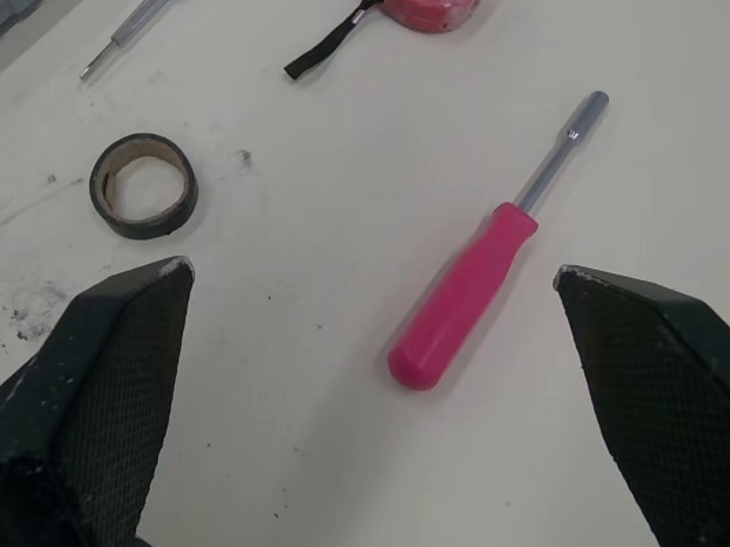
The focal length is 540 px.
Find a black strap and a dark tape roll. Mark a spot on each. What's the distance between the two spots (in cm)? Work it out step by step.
Black strap: at (326, 47), depth: about 24.7 cm
Dark tape roll: at (139, 146), depth: about 21.9 cm
Offset in the image plane: about 9.1 cm
Depth offset = 24.7 - 21.9 = 2.8 cm
Total distance = sqrt(offset in the image plane^2 + depth offset^2) = sqrt(9.1^2 + 2.8^2) = 9.5 cm
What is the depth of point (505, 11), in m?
0.268
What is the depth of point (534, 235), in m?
0.224
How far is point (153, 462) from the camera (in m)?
0.080
